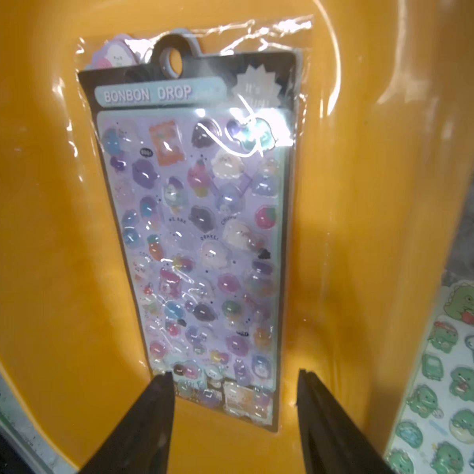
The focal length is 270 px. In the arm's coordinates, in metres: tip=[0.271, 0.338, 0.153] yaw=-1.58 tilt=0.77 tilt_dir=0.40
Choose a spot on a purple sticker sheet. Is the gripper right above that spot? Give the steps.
Purple sticker sheet: pixel (198, 247)
Spot straight below the gripper: (274, 358)
Error right in the image ≈ -0.025 m
Error up in the image ≈ 0.052 m
Image right, in the arm's axes = (cos(yaw), sin(yaw)) = (cos(-1.58), sin(-1.58)) = (-0.009, -1.000)
Image up, in the arm's axes = (-sin(yaw), cos(yaw)) = (1.000, -0.009)
Move = error right × image right + error up × image up = -0.025 × (-0.009, -1.000) + 0.052 × (1.000, -0.009) = (0.052, 0.025) m
Goal = tip + move = (0.271, 0.338) + (0.052, 0.025) = (0.323, 0.363) m
Distance to move = √(0.052² + 0.025²) = 0.058 m
Lined up (within 0.02 m)? 0.058 ≥ 0.02, so no
